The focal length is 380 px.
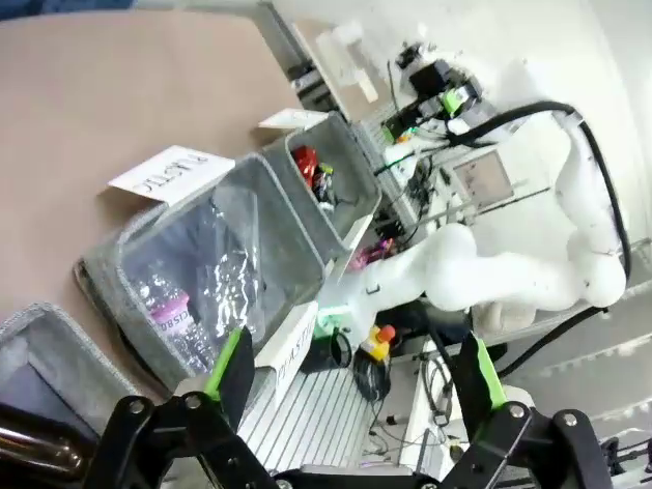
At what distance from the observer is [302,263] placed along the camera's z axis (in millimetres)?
569

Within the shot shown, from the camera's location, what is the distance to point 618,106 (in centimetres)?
231.8

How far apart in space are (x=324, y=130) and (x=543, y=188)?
281.9cm

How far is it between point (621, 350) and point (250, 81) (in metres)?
2.960

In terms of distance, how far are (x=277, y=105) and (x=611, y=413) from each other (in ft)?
8.561

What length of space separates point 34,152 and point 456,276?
716 millimetres

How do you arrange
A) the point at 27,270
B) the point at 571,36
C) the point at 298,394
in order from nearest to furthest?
the point at 27,270, the point at 298,394, the point at 571,36

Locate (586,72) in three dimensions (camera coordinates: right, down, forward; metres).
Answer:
(2.132, -1.429, 2.335)

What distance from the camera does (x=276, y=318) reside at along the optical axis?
533 mm

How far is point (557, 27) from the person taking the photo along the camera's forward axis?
227.4 centimetres

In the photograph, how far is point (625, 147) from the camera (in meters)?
2.455

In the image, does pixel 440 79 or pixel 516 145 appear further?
pixel 516 145

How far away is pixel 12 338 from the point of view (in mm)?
242

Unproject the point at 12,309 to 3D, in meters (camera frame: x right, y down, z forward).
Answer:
(-0.292, 0.059, 0.260)

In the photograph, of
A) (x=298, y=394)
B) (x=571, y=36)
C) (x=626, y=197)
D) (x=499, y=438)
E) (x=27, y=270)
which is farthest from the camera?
(x=626, y=197)

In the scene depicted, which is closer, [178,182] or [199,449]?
[199,449]

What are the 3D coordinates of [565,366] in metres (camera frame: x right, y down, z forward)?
(1.769, 0.895, 2.288)

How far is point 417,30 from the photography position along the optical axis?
2.817 m

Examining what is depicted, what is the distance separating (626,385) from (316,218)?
8.653ft

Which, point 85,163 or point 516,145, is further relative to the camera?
point 516,145

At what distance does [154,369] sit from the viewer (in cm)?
33.4

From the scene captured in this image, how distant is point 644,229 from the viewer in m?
2.722

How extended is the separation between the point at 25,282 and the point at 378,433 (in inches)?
35.90
